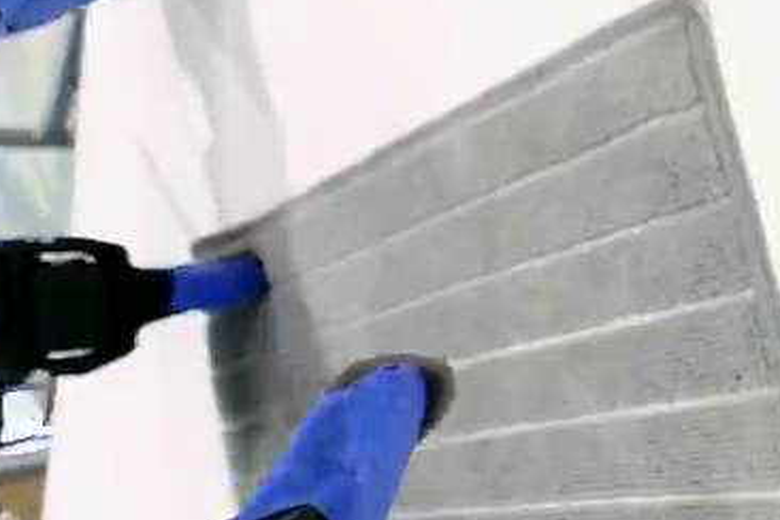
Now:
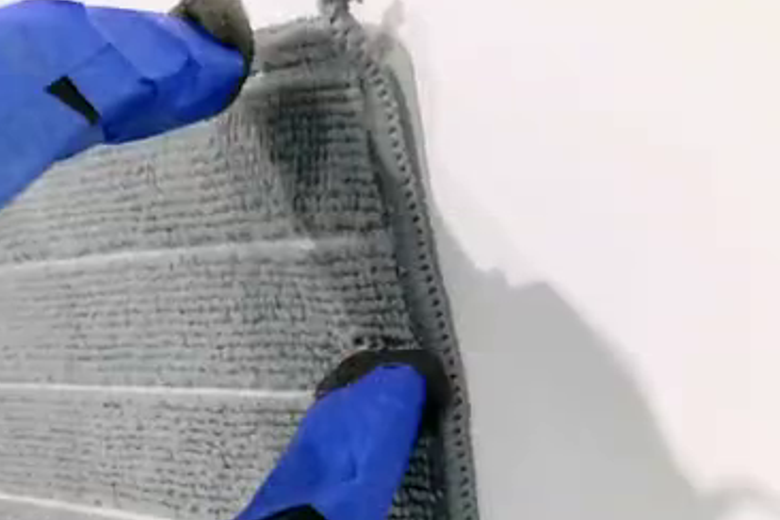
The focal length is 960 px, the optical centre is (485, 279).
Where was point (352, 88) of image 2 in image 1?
[684, 50]
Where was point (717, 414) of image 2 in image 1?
out of view
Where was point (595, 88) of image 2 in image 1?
out of view
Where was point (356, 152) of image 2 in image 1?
[690, 88]
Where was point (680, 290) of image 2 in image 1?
out of view
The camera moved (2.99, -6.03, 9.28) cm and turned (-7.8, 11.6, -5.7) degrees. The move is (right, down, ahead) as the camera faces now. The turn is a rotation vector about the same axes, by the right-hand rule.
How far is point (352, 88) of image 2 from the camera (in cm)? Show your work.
In image 1: (684, 50)
Lens distortion: small
With the camera's turn undone = (684, 50) rotated by (7.8, -11.6, 5.7) degrees = (520, -75)
Disparity in x = 520 - 352 = 168 px
Pixels from centre = 520 - 485 = 35 px
Depth = (focal length · move right - pixels from centre · move ahead) / disparity = (960 · 2.99 - 35 · 9.28) / 168 = (2870.4 - 324.8) / 168 = 2545.6 / 168 = 15.2 cm
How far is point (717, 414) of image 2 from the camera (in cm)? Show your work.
In image 1: out of view, so can't triangulate
Depth ≈ 12.8 cm
